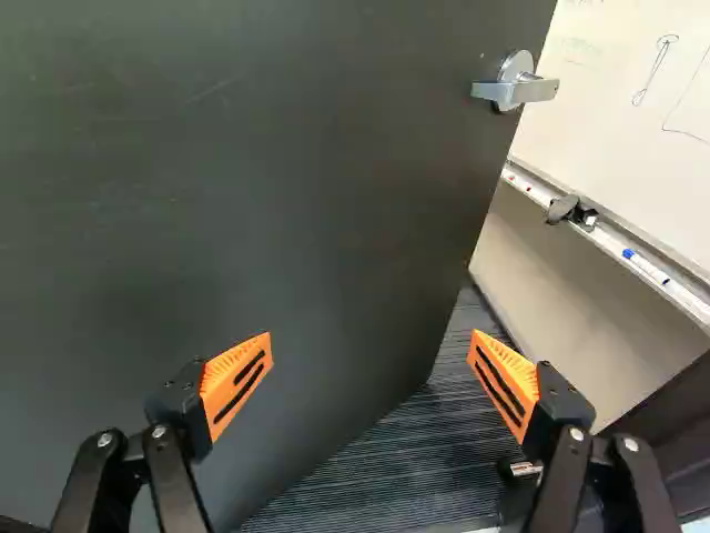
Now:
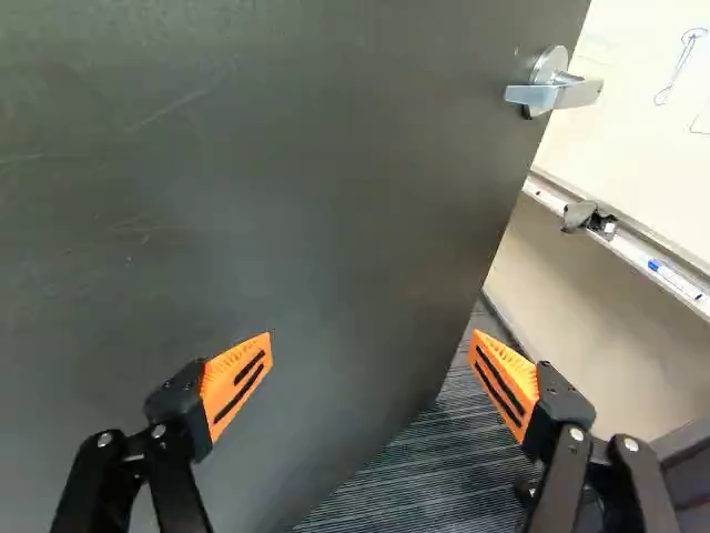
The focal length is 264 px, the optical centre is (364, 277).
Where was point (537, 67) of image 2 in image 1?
[503, 68]
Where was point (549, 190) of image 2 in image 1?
[538, 186]
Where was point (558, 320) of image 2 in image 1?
[546, 311]
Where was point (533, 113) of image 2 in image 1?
[501, 109]
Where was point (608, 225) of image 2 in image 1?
[589, 218]
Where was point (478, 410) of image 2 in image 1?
[466, 394]
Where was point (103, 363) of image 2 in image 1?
[141, 289]
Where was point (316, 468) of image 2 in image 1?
[310, 429]
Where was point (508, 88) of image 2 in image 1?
[474, 85]
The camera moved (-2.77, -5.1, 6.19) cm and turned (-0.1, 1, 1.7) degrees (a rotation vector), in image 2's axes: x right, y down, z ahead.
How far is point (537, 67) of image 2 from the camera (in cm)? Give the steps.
Match in image 1: (503, 68)
Lens distortion: small
Without the rotation = (503, 68) rotated by (0.1, -1, -1.7) degrees = (491, 65)
Parallax in x = 491 - 537 = -46 px
Pixels from centre = 491 - 364 = 127 px
Depth = (focal length × move right - pixels from centre × move ahead) / parallax = (264 × (-2.77) - 127 × 6.19) / (-46) = (-731.28 - 786.13) / (-46) = -1517.41 / (-46) = 33.0 cm
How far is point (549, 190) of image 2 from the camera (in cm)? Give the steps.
Match in image 1: (538, 186)
Lens distortion: small
Without the rotation = (538, 186) rotated by (0.1, -1, -1.7) degrees = (529, 181)
Parallax in x = 529 - 549 = -20 px
Pixels from centre = 529 - 364 = 165 px
Depth = (focal length × move right - pixels from centre × move ahead) / parallax = (264 × (-2.77) - 165 × 6.19) / (-20) = (-731.28 - 1021.35) / (-20) = -1752.63 / (-20) = 87.6 cm
